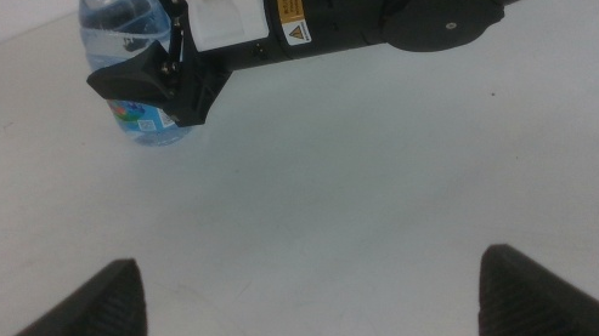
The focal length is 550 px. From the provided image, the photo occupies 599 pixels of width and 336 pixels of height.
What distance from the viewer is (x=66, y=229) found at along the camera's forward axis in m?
0.420

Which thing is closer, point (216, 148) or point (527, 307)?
point (527, 307)

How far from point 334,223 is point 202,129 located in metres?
0.152

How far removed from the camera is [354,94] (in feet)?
1.593

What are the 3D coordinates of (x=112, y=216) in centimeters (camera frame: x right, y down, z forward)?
(-14.3, 3.7, 42.4)

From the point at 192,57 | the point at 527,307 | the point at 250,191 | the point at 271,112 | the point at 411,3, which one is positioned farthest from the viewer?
the point at 271,112

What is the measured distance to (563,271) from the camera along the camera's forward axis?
14.32 inches

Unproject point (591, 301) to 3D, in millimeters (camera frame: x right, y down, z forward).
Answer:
(48, 22, 91)

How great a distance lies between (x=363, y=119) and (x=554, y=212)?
16.2cm

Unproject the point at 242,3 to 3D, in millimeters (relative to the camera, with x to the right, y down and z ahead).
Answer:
(-34, -98, 322)

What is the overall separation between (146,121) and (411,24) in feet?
0.736

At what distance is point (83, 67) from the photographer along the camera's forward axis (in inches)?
21.49

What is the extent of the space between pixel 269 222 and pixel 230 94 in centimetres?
14.9

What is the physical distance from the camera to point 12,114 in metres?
0.509

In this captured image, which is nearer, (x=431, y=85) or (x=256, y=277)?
(x=256, y=277)

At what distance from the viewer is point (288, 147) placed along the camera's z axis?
17.83 inches

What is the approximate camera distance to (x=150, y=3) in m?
0.373

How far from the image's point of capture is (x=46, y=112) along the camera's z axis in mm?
506

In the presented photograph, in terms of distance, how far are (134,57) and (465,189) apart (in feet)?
0.840

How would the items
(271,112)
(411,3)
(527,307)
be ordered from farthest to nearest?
(271,112), (411,3), (527,307)

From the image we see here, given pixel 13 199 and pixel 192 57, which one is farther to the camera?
pixel 13 199

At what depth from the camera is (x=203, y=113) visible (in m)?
0.396

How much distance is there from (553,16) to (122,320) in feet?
1.739
